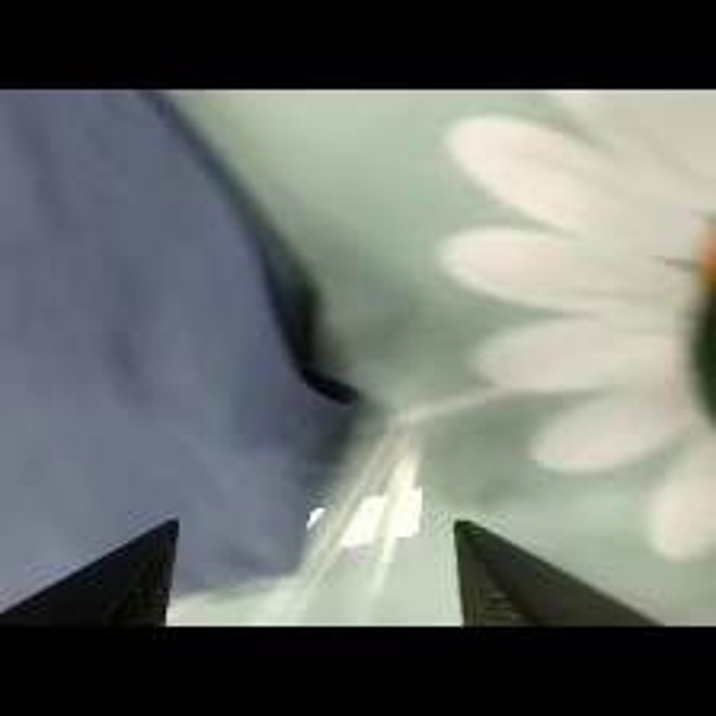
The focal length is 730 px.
**Estimate the real-world distance between the spot at column 513, row 132 and the spot at column 129, row 397. Tell me briefly.**
Approximately 131 mm.

**Estimate the real-world distance between the spot at column 139, row 330 and the spot at column 183, row 567. Tell me briefly.**
Approximately 94 mm.

**Estimate the real-world distance between the spot at column 688, row 305 and the spot at column 385, row 522. Tell me briefly.**
Approximately 95 mm.

**The spot at column 513, row 132 vs the spot at column 183, row 567, which is nearer the lens? Answer in a sentence.**
The spot at column 513, row 132 is the nearer one.

**Give the depth of the spot at column 385, row 522 relative to the camera. Tell me briefly.**
Somewhere near 197 mm.

**At what distance from the camera does the spot at column 129, row 397 appear? Answer in a sentence.**
It's roughly 214 mm from the lens.

**How far away from the viewer does the spot at column 688, row 305 sit? Answer in a sentence.**
I'd estimate 132 mm.

